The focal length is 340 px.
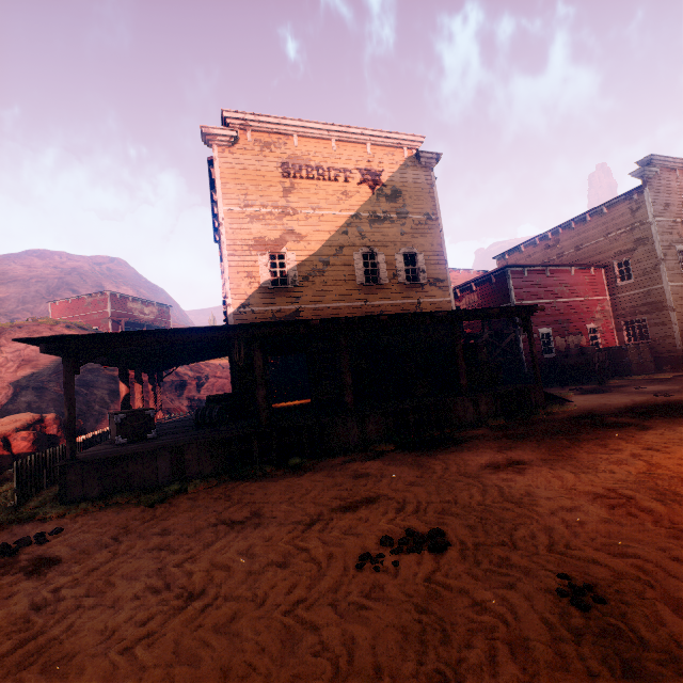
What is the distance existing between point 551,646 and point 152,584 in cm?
406

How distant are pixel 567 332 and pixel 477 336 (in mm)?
7289

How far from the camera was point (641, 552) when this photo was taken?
11.4 feet

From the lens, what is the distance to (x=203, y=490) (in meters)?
7.47

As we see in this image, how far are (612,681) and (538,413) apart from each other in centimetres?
950

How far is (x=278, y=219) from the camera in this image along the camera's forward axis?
543 inches

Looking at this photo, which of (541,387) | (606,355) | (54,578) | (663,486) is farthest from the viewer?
(606,355)

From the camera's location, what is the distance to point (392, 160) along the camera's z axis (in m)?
16.0

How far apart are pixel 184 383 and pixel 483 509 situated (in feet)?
84.3

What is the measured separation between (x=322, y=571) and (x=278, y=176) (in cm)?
1405

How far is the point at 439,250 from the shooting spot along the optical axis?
52.9 feet

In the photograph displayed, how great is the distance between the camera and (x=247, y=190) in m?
13.6

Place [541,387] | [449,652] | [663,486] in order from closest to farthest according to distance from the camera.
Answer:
[449,652] < [663,486] < [541,387]

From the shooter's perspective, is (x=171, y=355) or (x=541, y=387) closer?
(x=541, y=387)

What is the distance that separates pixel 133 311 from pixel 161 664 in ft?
150

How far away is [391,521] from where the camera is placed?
16.0 feet

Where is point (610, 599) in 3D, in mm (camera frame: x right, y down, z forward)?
(2279, 2180, 2889)

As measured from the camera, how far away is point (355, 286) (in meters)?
14.5

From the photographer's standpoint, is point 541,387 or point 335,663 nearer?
point 335,663

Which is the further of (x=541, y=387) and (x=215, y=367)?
(x=215, y=367)

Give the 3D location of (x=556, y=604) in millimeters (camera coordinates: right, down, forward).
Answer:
(1837, 2248, 2918)

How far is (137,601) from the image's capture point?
3.66 metres

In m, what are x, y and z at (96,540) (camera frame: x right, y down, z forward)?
(-3.91, 3.18, 5.45)
